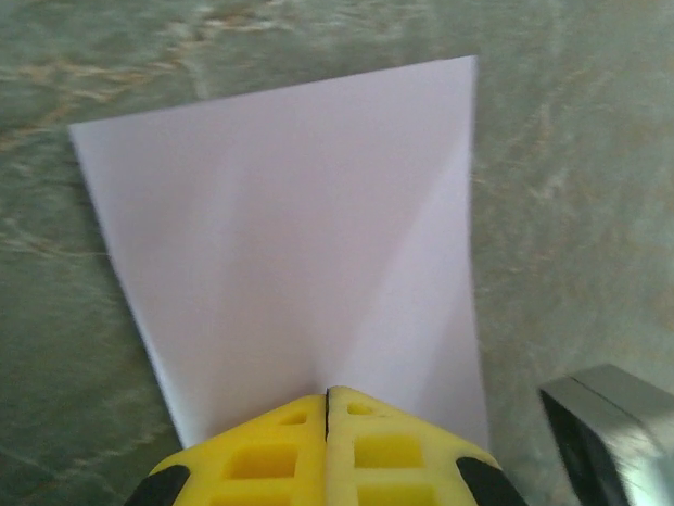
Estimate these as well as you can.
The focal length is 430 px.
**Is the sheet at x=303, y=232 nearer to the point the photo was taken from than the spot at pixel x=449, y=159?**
Yep

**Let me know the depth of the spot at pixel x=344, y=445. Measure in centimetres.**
Approximately 6.6 centimetres.

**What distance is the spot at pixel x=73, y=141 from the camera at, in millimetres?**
It's roughly 61 millimetres from the lens.

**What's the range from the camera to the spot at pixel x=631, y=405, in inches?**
4.2 inches or so.

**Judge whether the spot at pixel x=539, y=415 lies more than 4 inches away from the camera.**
Yep

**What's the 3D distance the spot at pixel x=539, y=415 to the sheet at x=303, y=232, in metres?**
About 0.162 metres, straight-line.

